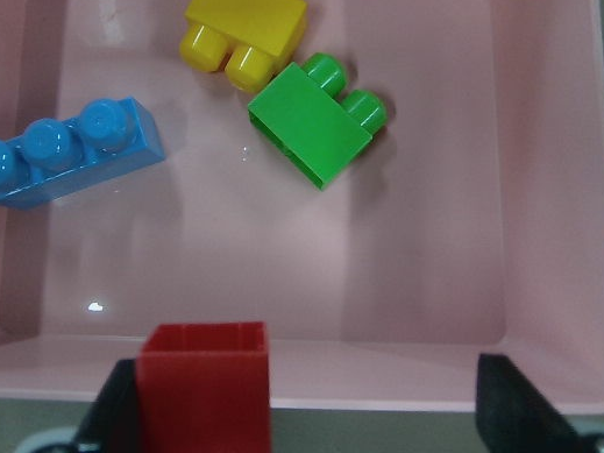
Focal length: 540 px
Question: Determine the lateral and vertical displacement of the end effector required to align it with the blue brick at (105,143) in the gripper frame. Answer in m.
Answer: 0.097 metres left / 0.059 metres up.

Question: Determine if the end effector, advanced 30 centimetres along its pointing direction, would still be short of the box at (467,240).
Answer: No.

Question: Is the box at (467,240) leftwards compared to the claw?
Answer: No.

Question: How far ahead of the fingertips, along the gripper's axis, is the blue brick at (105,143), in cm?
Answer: Roughly 12.9 centimetres.

